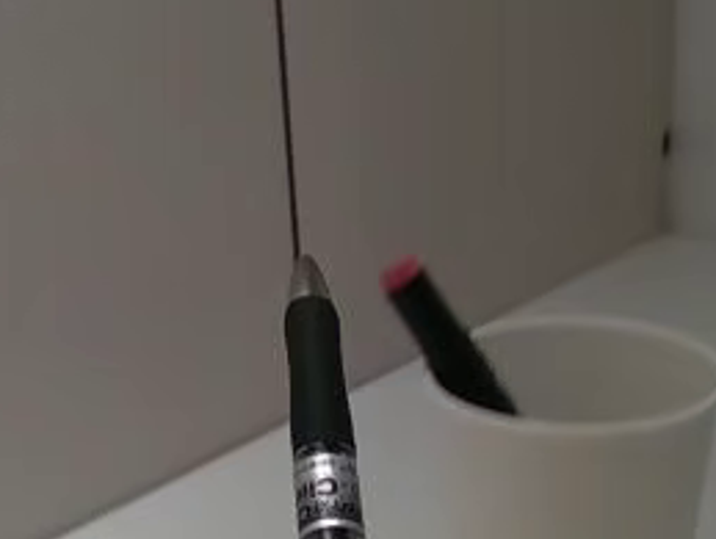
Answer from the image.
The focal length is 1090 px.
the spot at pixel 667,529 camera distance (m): 0.319
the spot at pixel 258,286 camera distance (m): 0.541
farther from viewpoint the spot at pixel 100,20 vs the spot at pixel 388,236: spot at pixel 388,236
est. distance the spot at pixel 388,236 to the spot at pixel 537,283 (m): 0.175
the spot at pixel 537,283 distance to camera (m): 0.748
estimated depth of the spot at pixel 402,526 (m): 0.481
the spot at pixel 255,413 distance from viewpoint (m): 0.555
